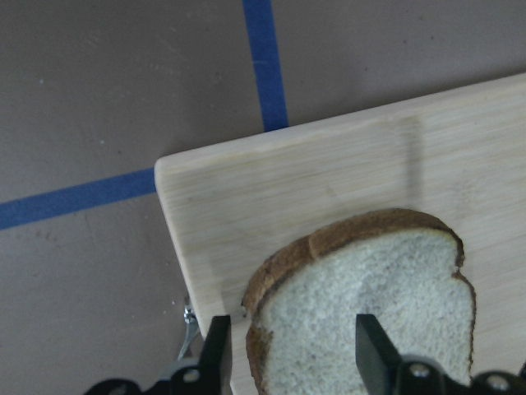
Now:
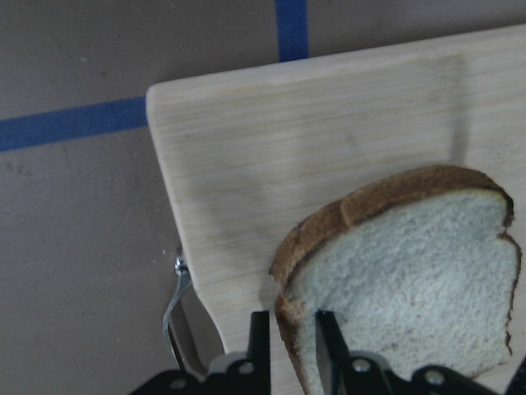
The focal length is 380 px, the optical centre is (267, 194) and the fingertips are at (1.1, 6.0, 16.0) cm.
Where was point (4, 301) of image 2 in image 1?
[29, 357]
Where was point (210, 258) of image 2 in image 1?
[215, 305]
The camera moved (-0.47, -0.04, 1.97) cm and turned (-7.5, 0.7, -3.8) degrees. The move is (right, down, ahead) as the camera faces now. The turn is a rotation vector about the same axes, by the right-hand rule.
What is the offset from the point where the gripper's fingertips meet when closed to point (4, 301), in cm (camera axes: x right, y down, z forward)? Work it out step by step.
Same point in image 1: (29, 357)
Lens distortion: small
With the camera's turn undone = (29, 357) rotated by (7.5, -0.7, 3.8) degrees = (25, 287)
Parallax in x = 25 − 4 = 21 px
Pixels from centre = 25 − 267 = -242 px
Depth = (focal length × move right − pixels from centre × move ahead) ÷ parallax = (380 × (-0.47) − (-242) × 1.97) ÷ 21 = (-178.6 − (-476.74)) ÷ 21 = 298.14 ÷ 21 = 14.2 cm
Right of the camera = (x − centre x) × depth ÷ focal length = (4 − 267) × 14.2 ÷ 380 = -9.8 cm
Down from the camera = (y − centre y) × depth ÷ focal length = (301 − 194) × 14.2 ÷ 380 = 4.0 cm
Offset = (right, down, depth) − fingertips = (-9.8, 4.0, 14.2) − (1.1, 6.0, 16.0) = (-10.9, -2.0, -1.8) cm
If I closed now, would that point be between the fingertips? no
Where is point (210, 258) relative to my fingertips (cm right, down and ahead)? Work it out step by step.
Same point in image 1: (215, 305)
Lens distortion: small
With the camera's turn undone = (215, 305) rotated by (7.5, -0.7, 3.8) degrees = (206, 249)
Parallax in y = 249 − 258 = -9 px, too small to triangulate
Estimated depth ≈ 14.1 cm
Right of the camera = (x − centre x) × depth ÷ focal length = (210 − 267) × 14.1 ÷ 380 = -2.1 cm
Down from the camera = (y − centre y) × depth ÷ focal length = (258 − 194) × 14.1 ÷ 380 = 2.4 cm
Offset = (right, down, depth) − fingertips = (-2.1, 2.4, 14.1) − (1.1, 6.0, 16.0) = (-3.2, -3.6, -1.9) cm
If I closed now, would that point be between the fingertips? no
